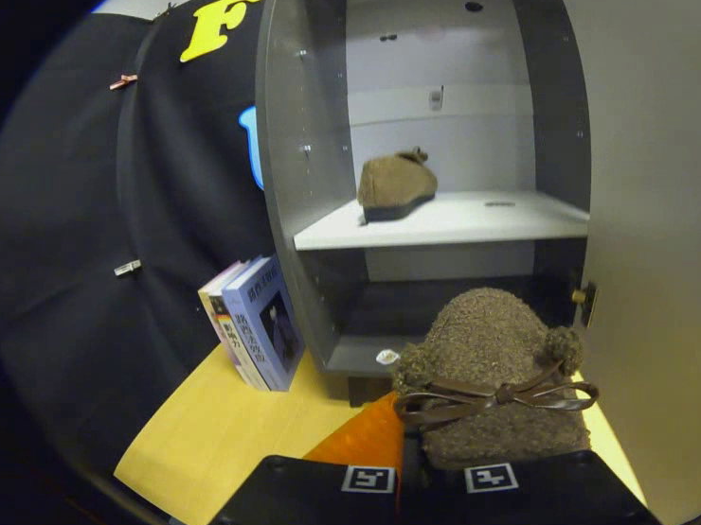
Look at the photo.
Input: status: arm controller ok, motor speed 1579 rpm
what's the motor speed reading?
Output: 1579 rpm
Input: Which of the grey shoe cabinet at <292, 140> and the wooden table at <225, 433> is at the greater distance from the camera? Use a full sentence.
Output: Depth comparison of the grey shoe cabinet at <292, 140> and the wooden table at <225, 433>: the farther is the wooden table.
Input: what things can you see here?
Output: there's an open grey cabinet with a white shelf, two brown hats, a few books, a black curtain and some colourful letters.
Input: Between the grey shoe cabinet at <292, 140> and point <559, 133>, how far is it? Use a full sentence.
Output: Taking depth into account, point <559, 133> and the grey shoe cabinet at <292, 140> are 35.0 cm apart.
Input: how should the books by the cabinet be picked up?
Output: grip them firmly by the spine and keep them upright
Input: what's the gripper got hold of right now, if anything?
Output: a fuzzy brown hat with a bow
